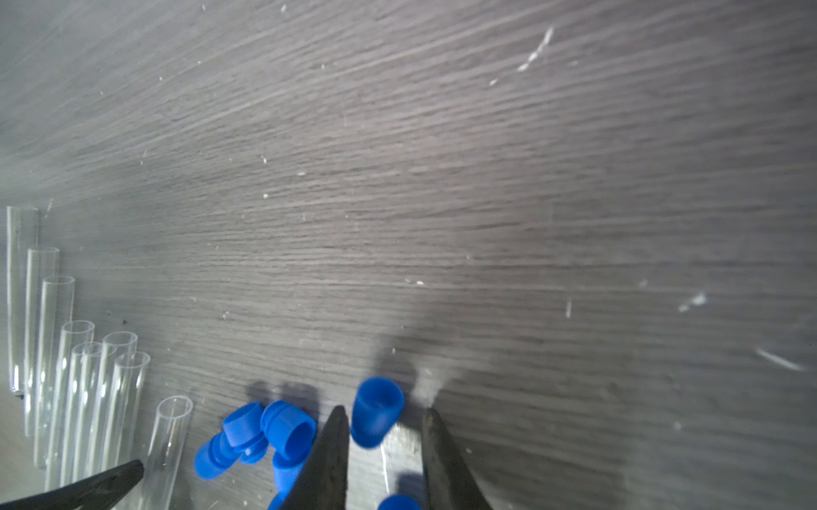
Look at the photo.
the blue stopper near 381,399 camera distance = 9.1 centimetres
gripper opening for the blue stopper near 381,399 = 1.4 centimetres
